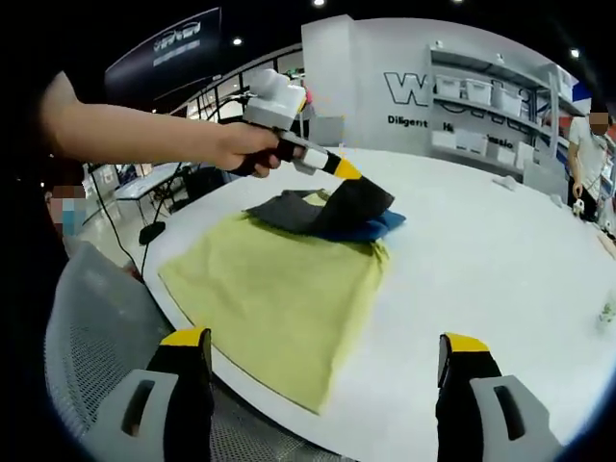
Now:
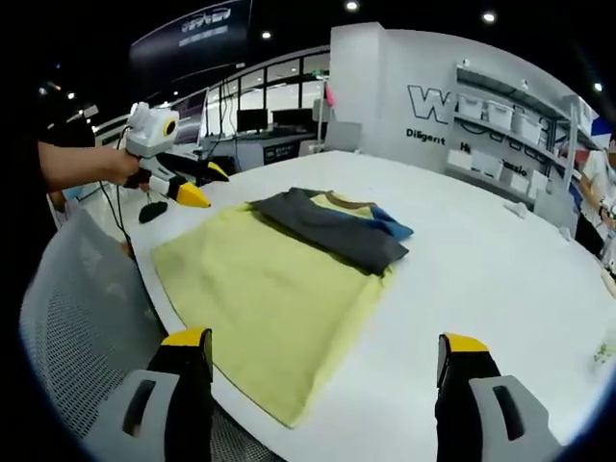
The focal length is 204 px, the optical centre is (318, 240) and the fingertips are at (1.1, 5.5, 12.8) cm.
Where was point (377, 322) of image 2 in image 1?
[381, 306]
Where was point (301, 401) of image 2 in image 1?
[323, 388]
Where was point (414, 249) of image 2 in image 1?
[408, 234]
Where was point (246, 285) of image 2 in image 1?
[255, 288]
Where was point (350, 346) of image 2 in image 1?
[359, 330]
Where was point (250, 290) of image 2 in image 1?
[259, 292]
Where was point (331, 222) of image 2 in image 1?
[325, 219]
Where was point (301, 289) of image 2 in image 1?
[306, 284]
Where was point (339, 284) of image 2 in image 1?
[340, 274]
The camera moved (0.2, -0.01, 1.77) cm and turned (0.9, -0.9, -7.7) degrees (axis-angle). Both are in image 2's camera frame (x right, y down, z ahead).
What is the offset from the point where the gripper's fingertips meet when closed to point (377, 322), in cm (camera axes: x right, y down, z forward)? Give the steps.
In image 1: (381, 306)
Lens distortion: small
Corrected for the turn = (381, 306) rotated by (-0.9, 0.9, 7.7) degrees = (375, 318)
Disparity in y = 318 - 322 = -4 px, too small to triangulate
Depth by eye ≈ 20.8 cm
Right of the camera ≈ 6.6 cm
Down from the camera ≈ 9.2 cm
From the fingertips = (right, down, depth) - fingertips = (6.6, 9.2, 20.8) - (1.1, 5.5, 12.8) = (5.5, 3.7, 8.0) cm
Between the fingers? no
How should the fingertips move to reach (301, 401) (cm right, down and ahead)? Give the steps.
In image 1: (323, 388)
Lens distortion: too large to triangulate
Depth by eye ≈ 13.3 cm
Right of the camera ≈ -1.5 cm
Down from the camera ≈ 13.7 cm
From the fingertips = (right, down, depth) - fingertips = (-1.5, 13.7, 13.3) - (1.1, 5.5, 12.8) = (-2.6, 8.2, 0.5) cm
Between the fingers? no
